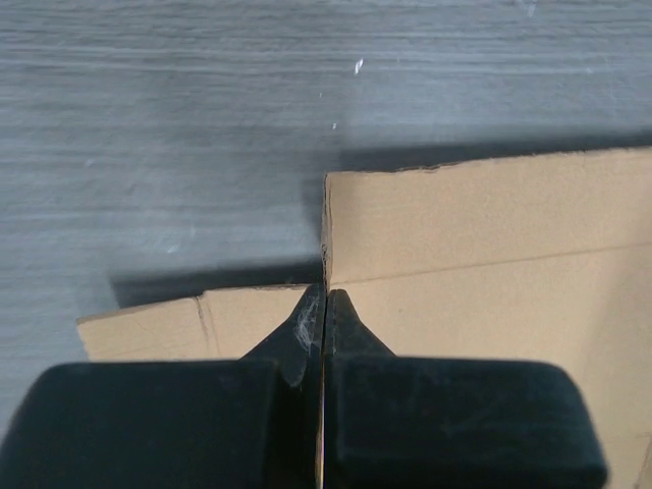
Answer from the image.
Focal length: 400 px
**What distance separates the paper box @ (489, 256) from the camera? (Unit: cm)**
Approximately 21.9 cm

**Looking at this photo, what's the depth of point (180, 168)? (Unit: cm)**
Approximately 18.9 cm

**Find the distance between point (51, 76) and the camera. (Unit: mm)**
Approximately 167 mm

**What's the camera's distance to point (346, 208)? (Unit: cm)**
Approximately 19.6 cm

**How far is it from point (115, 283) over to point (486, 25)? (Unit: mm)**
Approximately 221 mm

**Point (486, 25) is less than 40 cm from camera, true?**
Yes

